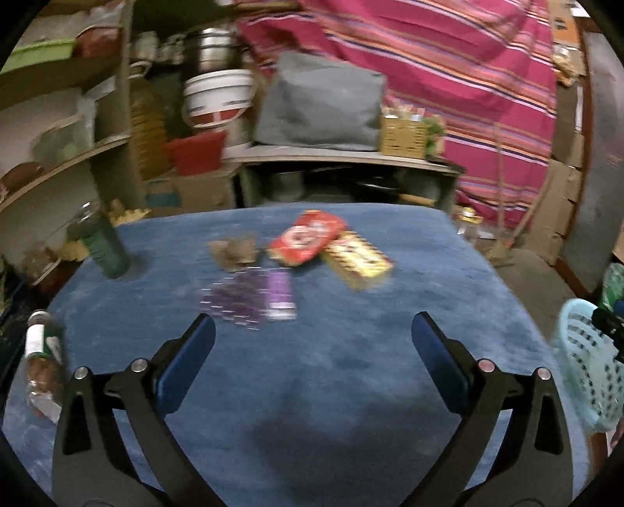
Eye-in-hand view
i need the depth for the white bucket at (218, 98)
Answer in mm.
738 mm

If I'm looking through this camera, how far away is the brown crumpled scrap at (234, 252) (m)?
0.286 m

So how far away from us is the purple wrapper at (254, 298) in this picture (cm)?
26.0 cm

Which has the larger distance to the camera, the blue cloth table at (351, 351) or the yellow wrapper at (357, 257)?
the yellow wrapper

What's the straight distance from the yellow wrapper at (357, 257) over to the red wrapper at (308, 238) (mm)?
72 mm

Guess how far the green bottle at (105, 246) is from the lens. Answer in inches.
9.4 in

